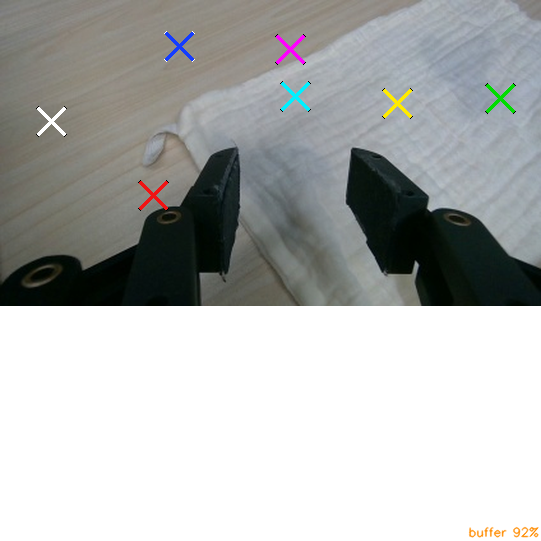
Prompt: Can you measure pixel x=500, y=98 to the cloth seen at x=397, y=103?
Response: 7.1 cm

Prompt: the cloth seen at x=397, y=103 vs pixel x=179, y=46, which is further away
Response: Pixel x=179, y=46

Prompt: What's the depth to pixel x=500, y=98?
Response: 18.5 cm

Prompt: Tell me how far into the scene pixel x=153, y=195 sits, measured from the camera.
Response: 15.6 cm

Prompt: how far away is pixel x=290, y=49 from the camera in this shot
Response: 21.0 cm

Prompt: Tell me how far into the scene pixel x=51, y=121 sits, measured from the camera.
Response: 17.9 cm

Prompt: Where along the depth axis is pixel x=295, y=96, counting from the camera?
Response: 18.8 cm

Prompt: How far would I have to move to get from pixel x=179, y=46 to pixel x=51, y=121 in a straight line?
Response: 10.1 cm

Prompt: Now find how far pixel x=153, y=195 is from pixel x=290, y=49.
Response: 14.2 cm

